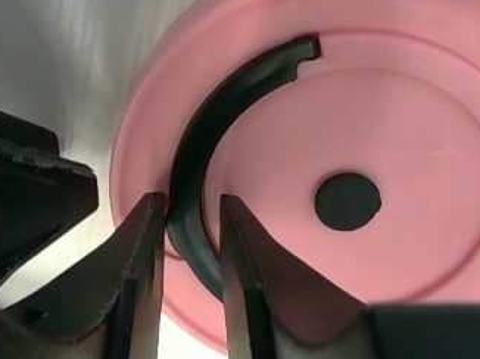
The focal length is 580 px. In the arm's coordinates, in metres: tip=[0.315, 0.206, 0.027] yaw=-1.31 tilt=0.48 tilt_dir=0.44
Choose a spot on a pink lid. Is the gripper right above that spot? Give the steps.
Pink lid: pixel (445, 100)
Going straight down, the gripper lands at: (190, 206)
Gap right in the image ≈ 0.060 m
Gap up in the image ≈ 0.031 m
Image right, in the arm's axes = (cos(yaw), sin(yaw)) = (cos(-1.31), sin(-1.31)) = (0.258, -0.966)
Image up, in the arm's axes = (-sin(yaw), cos(yaw)) = (0.966, 0.258)
Move = gap right × image right + gap up × image up = 0.060 × (0.258, -0.966) + 0.031 × (0.966, 0.258) = (0.045, -0.050) m
Target = tip + move = (0.315, 0.206) + (0.045, -0.050) = (0.360, 0.156) m
Length of the move = √(0.045² + (-0.050)²) = 0.067 m
Lined up (within 0.02 m)? 0.067 ≥ 0.02, so no
